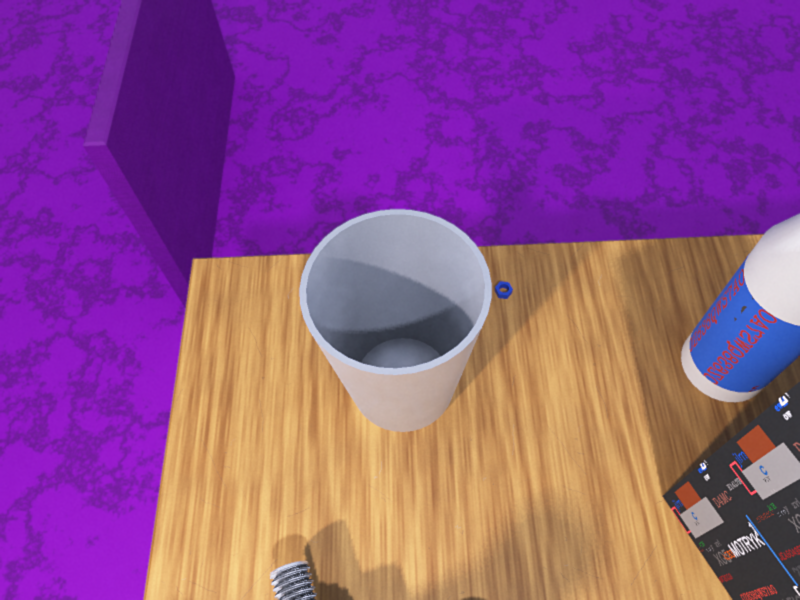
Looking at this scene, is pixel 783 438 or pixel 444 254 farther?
pixel 444 254

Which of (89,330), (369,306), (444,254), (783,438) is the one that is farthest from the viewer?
(89,330)

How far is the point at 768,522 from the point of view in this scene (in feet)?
0.936

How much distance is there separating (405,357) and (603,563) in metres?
0.155

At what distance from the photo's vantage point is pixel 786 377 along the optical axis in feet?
1.317

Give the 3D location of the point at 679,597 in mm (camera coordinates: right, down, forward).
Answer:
(141, 150, 345)

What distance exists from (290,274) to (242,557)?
0.176m

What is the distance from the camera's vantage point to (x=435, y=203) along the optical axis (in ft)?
5.304

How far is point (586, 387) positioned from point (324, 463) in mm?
158

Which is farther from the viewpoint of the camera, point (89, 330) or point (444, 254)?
point (89, 330)

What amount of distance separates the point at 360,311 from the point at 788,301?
20.9cm

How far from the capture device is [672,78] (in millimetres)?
1793

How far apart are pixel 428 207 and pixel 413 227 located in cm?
128.8

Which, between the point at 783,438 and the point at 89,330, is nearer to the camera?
the point at 783,438

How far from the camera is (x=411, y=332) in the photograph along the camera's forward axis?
16.23 inches

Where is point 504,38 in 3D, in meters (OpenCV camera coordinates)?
(0.288, -0.721, 1.891)

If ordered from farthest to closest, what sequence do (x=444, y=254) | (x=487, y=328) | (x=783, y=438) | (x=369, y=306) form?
(x=487, y=328), (x=369, y=306), (x=444, y=254), (x=783, y=438)

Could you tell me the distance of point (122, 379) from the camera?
141.8 cm

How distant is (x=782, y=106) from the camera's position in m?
1.731

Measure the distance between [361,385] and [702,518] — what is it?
0.181 m

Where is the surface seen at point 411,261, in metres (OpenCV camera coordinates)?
(0.006, -0.020, 0.359)

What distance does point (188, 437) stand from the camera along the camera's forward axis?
39.6cm

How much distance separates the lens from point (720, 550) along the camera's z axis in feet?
1.094
